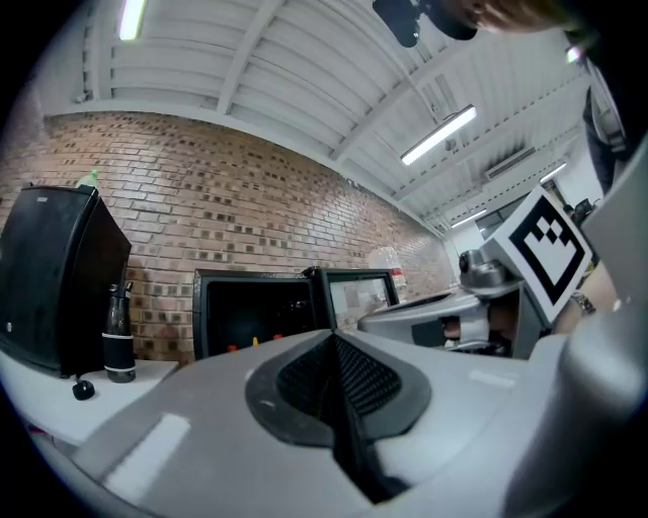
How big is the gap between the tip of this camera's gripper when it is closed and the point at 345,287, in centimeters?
46.0

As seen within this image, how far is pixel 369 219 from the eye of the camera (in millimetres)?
1782

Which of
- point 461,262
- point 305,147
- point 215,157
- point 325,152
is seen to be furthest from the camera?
point 325,152

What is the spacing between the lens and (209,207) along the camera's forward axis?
73.5 cm

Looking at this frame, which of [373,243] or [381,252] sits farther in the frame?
[373,243]

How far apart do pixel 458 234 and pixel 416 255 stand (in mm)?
2685

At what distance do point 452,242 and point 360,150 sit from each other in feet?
12.257

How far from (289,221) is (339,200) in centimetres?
71.5

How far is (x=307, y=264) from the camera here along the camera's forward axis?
1015 millimetres

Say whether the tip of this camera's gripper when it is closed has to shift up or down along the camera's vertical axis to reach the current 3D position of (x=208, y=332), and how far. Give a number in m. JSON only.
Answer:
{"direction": "down", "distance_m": 0.137}

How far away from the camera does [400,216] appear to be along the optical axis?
2600 millimetres

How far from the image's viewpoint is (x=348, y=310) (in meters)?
0.535

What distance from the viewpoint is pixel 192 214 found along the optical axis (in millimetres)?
665

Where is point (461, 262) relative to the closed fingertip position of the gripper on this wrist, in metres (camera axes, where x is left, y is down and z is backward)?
(-0.127, -0.046, -0.016)

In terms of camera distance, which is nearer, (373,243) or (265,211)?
(265,211)

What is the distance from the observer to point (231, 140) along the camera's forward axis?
3.211 ft

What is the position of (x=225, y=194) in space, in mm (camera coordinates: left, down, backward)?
(639, -383, -822)

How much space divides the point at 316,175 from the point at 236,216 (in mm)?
981

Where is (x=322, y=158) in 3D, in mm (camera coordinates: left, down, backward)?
(59, -1185, -1680)

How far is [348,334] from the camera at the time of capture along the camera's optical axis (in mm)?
97

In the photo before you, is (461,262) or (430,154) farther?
(430,154)

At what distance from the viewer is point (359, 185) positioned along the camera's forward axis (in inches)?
79.48

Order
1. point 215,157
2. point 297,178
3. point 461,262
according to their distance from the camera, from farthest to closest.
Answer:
point 297,178, point 215,157, point 461,262

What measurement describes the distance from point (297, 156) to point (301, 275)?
143.4 cm

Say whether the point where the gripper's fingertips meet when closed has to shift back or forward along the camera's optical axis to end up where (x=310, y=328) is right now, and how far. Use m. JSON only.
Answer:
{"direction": "forward", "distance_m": 0.380}

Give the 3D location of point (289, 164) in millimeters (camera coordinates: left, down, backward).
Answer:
(356, -852, -1284)

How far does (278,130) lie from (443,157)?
108.24 inches
